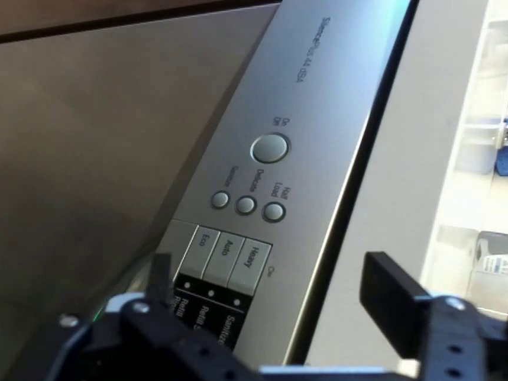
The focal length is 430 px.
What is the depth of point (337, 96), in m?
0.27
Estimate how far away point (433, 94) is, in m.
0.24
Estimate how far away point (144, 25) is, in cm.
43.0
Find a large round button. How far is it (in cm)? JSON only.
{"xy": [271, 144], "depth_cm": 26.5}
